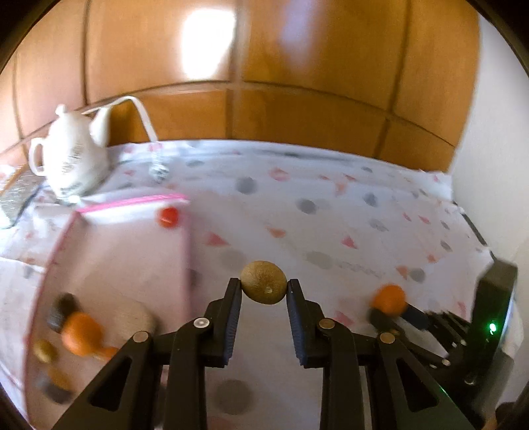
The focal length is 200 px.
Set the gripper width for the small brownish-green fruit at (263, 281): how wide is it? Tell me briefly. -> Looks like 0.026 m.
